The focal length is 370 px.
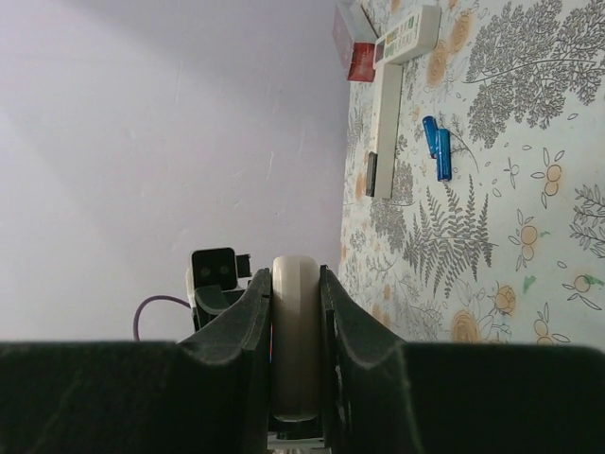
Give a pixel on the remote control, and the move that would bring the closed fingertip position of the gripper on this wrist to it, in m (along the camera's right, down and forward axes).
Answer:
(295, 326), offset (-0.001, 0.009, -0.040)

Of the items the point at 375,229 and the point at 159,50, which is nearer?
the point at 375,229

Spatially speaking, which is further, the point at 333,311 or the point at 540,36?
the point at 540,36

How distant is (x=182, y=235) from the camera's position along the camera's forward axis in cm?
73.3

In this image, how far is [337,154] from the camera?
2.422 ft

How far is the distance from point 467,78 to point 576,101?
0.115 m

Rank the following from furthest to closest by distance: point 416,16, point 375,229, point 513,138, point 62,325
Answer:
point 62,325 → point 375,229 → point 416,16 → point 513,138

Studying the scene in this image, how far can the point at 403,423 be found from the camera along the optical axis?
0.034 metres

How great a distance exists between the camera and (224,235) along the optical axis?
2.423 ft

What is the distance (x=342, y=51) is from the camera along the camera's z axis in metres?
0.576

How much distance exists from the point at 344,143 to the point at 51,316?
675 millimetres

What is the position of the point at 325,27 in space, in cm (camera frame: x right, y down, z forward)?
(4.4, -39.3, 71.4)

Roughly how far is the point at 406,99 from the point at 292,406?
14.79 inches

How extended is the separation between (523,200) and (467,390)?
0.217 metres

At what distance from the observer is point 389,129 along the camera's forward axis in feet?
1.401

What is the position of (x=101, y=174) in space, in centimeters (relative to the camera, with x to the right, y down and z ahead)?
(-38.7, -10.9, 71.0)

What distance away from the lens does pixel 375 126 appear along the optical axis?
433mm

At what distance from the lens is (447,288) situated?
0.299 metres
